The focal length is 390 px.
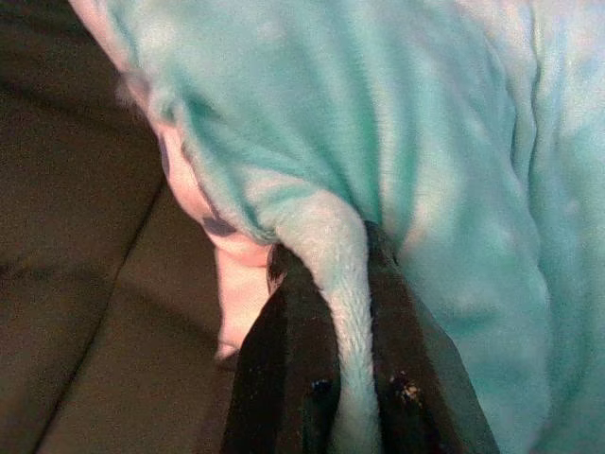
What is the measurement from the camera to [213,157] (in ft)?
0.298

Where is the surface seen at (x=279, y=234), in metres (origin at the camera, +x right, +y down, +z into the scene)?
(-0.006, 0.002, 0.083)

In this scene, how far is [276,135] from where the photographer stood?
0.308 feet

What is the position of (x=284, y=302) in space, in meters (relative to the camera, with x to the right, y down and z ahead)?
(-0.004, 0.013, 0.066)

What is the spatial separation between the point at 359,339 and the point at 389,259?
0.063 feet

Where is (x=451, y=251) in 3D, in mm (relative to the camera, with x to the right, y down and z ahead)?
(37, 6, 96)

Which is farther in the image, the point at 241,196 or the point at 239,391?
the point at 241,196

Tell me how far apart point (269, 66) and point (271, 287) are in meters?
0.054

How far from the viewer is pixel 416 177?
0.325 ft

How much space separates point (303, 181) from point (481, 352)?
2.41 inches

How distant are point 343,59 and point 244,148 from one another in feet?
0.116

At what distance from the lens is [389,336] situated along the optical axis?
0.062 meters

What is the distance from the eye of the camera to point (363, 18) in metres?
0.103

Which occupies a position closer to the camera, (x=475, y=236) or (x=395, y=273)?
(x=395, y=273)

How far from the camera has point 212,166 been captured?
9.0 centimetres

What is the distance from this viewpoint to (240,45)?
92 millimetres

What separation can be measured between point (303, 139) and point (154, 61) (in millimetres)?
43

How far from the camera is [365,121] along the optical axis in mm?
99

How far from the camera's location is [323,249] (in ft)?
0.240
